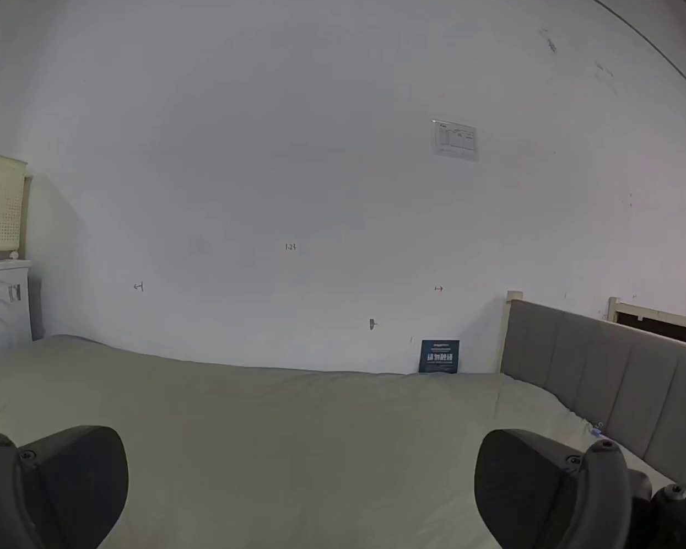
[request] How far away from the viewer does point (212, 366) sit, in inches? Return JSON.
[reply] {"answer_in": 41}
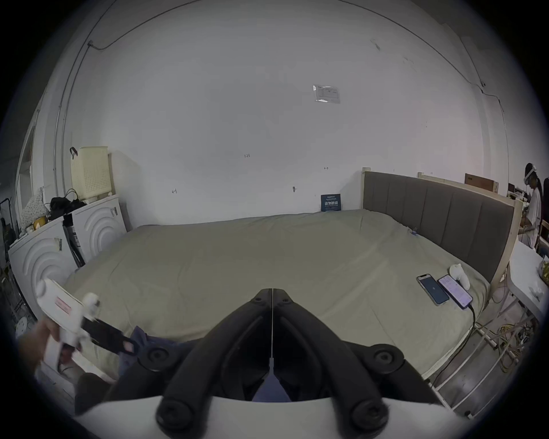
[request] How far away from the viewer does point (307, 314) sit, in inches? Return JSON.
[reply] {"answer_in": 3}
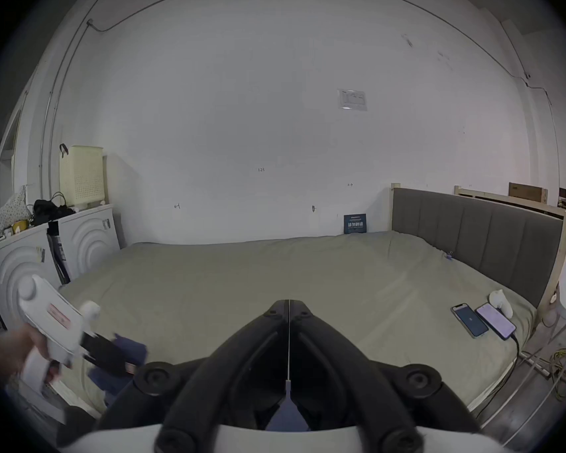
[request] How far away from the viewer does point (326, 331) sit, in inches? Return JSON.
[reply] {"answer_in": 3}
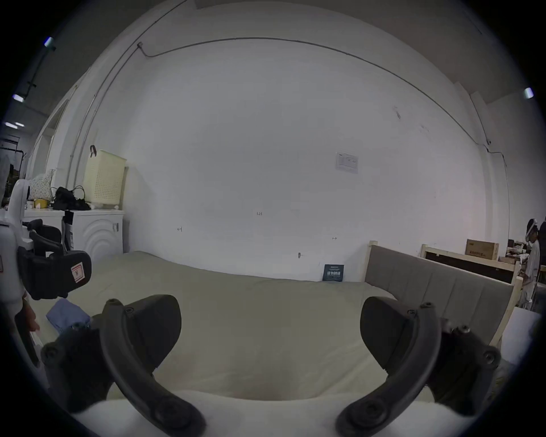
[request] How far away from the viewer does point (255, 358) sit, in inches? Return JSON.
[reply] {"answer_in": 15}
